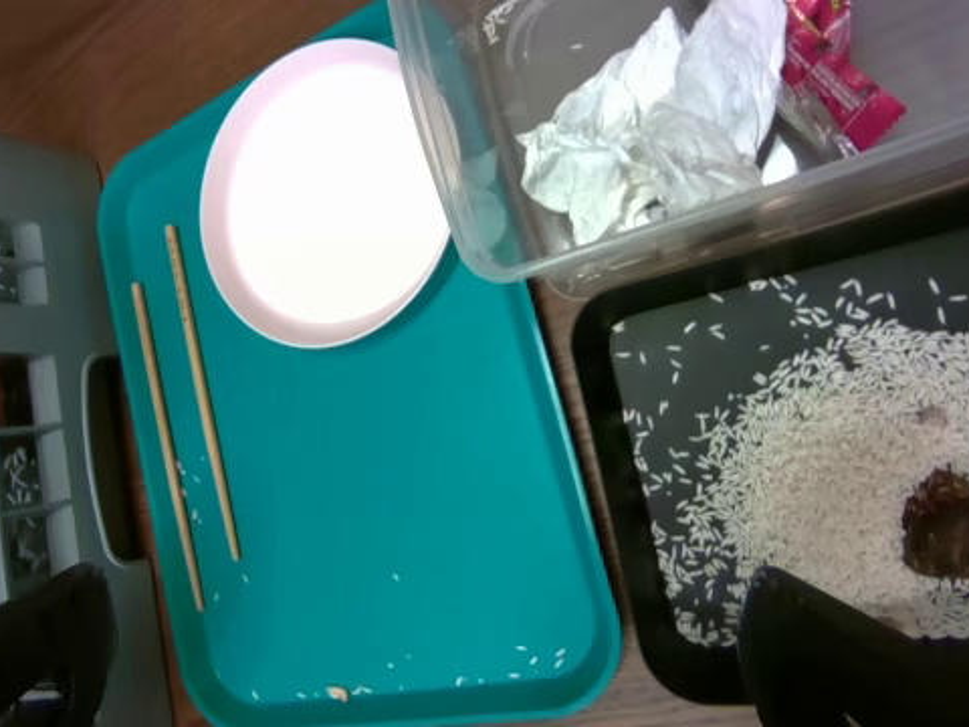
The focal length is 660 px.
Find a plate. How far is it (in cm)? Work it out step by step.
Location: (324, 223)
Endpoints: (273, 64), (355, 337)
Size in pixels = sqrt((355 - 273)^2 + (337 - 64)^2) = 285 px
Physical size: about 18.2 cm
Depth = focal length * physical size / size in pixels = 660 * 18.2 / 285 = 42.1 cm
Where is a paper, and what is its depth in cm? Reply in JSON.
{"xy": [642, 150], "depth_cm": 29.4}
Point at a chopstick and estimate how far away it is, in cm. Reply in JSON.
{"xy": [172, 231], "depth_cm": 46.8}
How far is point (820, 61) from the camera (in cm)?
26.3
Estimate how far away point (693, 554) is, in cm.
31.0
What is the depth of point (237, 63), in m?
0.454
